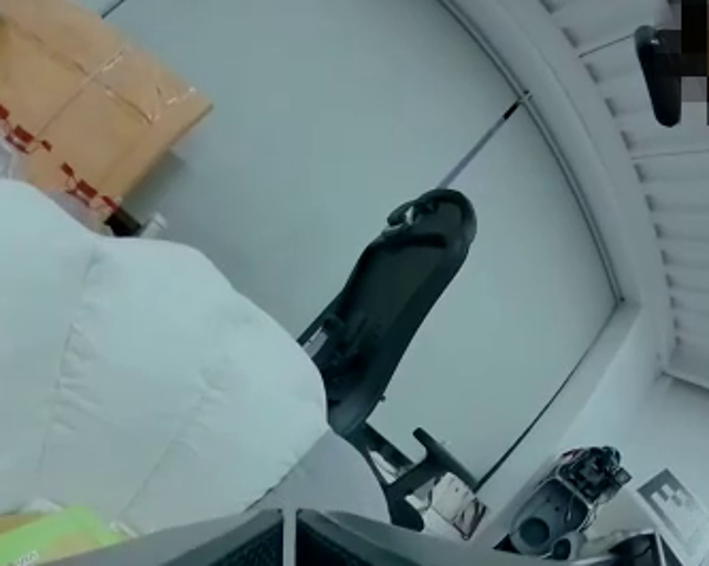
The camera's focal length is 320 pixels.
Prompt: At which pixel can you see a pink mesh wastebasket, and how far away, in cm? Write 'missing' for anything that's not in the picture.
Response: missing

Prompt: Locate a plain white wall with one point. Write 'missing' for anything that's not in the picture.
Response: <311, 92>

